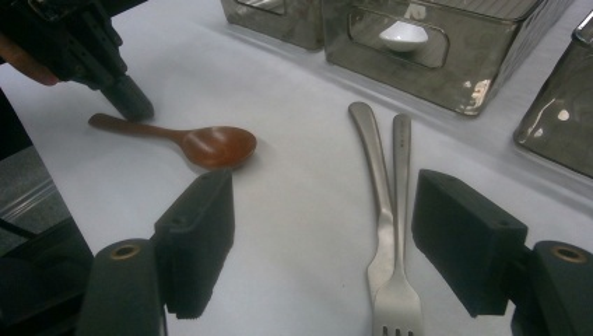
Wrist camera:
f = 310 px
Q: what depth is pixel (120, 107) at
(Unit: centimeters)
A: About 26.4cm.
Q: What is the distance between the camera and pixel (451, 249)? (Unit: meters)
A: Looks like 0.080m.
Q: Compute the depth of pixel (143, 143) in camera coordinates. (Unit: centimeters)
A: 26.4cm or so.
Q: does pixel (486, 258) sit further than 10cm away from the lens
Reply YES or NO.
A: NO
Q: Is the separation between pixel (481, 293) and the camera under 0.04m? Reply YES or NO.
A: NO
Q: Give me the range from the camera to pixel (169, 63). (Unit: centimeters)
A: The camera is 33.9cm from pixel (169, 63).
